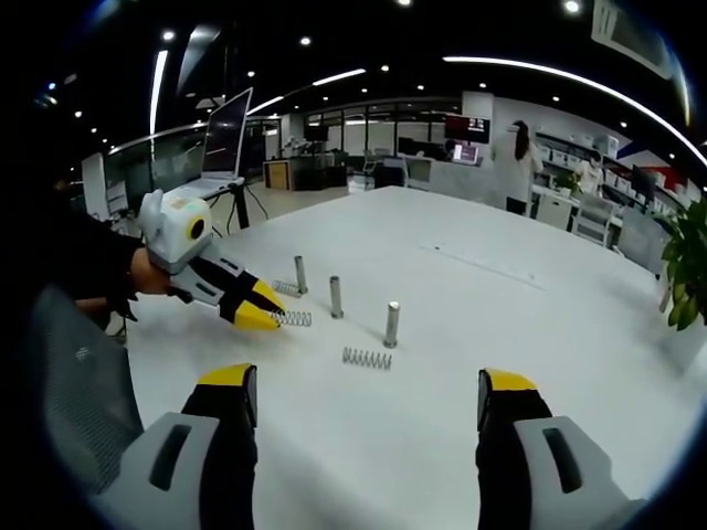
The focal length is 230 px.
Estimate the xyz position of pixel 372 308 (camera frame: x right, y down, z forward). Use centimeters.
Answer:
(1.4, 5.2, 31.9)

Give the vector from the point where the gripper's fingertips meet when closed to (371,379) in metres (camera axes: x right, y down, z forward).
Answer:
(0.005, 0.048, 0.093)

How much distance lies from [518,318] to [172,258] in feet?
1.444

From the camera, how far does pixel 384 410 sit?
0.188 meters

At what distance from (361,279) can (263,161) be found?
5723 millimetres

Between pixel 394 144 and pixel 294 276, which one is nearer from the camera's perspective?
pixel 294 276

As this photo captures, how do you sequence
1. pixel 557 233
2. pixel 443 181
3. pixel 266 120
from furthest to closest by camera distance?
pixel 266 120, pixel 443 181, pixel 557 233

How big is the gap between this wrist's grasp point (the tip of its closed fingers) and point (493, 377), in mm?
69

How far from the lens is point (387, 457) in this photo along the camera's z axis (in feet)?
0.479

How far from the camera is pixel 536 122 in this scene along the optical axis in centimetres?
328.3

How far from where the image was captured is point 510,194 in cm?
197.0

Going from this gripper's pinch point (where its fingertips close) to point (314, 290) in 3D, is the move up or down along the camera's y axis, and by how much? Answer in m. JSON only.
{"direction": "up", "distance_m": 0.030}

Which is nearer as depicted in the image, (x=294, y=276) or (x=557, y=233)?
(x=294, y=276)

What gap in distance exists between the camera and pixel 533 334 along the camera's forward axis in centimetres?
25.8

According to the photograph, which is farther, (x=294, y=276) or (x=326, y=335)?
(x=294, y=276)

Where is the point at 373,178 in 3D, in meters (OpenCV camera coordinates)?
(0.231, -1.939, 4.664)

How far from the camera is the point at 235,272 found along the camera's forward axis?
24.2cm

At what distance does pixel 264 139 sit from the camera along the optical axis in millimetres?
5204

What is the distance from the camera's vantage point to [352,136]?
5.625 metres

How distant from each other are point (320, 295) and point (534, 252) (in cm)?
54.0

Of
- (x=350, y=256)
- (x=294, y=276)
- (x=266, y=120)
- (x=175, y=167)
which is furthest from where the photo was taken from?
(x=266, y=120)

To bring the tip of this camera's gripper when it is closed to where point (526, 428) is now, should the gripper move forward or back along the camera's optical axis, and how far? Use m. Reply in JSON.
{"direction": "back", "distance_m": 0.071}

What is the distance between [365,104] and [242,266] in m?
6.606

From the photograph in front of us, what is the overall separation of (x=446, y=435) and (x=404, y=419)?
0.140ft

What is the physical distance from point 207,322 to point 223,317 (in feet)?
0.344

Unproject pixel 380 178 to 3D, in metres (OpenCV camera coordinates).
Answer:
(0.357, -1.868, 4.486)

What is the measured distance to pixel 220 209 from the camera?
142.67 inches
